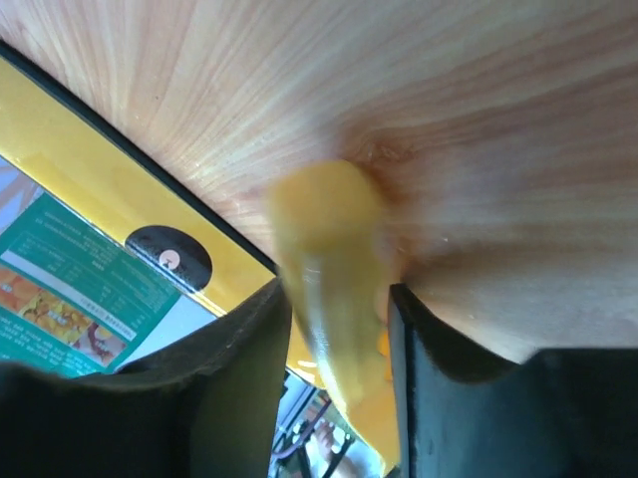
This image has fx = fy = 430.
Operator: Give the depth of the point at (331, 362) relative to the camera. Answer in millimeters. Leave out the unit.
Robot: 136
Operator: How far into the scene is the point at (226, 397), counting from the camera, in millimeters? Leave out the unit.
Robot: 78
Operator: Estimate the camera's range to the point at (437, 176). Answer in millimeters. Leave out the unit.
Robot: 81
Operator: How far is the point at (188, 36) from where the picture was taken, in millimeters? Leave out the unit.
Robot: 98
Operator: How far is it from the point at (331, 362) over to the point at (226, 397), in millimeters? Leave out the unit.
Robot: 63
